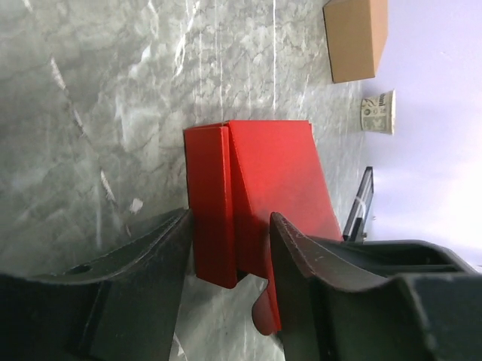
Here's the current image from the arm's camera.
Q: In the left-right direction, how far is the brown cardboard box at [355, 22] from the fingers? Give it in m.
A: right: 0.134 meters
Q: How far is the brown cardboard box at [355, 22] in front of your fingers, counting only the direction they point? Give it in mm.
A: 272 millimeters
